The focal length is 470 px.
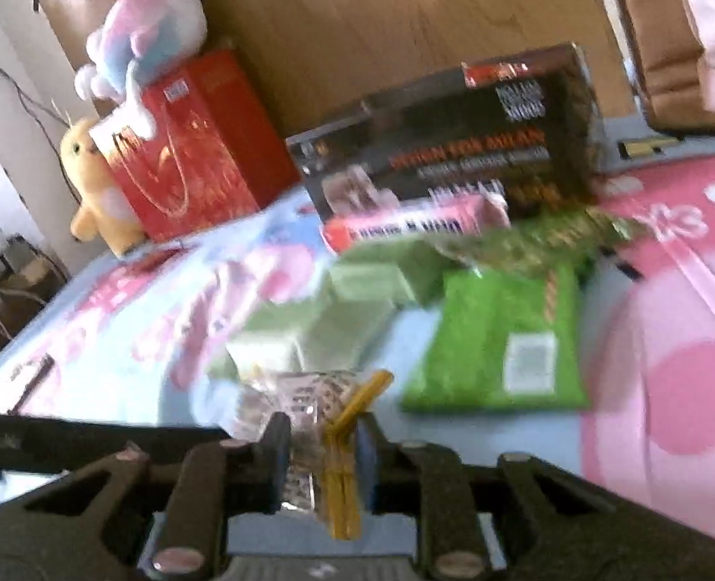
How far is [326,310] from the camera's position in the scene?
0.24 meters

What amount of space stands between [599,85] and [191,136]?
45.1 cm

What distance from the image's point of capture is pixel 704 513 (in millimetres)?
97

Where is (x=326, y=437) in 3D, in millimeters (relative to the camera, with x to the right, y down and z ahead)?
(-8, 42, 130)

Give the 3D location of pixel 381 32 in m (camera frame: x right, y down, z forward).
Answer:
(0.030, -0.280, 0.464)

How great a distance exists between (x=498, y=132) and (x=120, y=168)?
0.51 metres

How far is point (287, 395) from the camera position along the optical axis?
5.68 inches

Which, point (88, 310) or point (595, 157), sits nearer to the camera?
point (595, 157)

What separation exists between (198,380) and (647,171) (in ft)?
1.02

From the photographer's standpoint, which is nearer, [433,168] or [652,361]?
[652,361]

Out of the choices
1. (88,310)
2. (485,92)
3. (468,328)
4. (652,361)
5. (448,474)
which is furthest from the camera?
(88,310)

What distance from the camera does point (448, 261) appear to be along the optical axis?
0.791 ft

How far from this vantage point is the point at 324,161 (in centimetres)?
32.3

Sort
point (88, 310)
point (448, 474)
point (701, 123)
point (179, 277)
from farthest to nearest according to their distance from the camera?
1. point (88, 310)
2. point (179, 277)
3. point (701, 123)
4. point (448, 474)

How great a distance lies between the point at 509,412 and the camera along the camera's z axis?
6.31 inches

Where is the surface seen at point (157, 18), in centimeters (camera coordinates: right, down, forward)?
(-21.2, -30.4, 42.9)

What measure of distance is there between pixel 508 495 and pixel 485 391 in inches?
3.22

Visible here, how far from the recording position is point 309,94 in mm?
545

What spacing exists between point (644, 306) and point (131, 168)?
23.21 inches

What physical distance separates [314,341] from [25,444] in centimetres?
13.6

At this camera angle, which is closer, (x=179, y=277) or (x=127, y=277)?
(x=179, y=277)

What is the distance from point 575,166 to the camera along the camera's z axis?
0.24 meters

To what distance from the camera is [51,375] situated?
0.38 metres
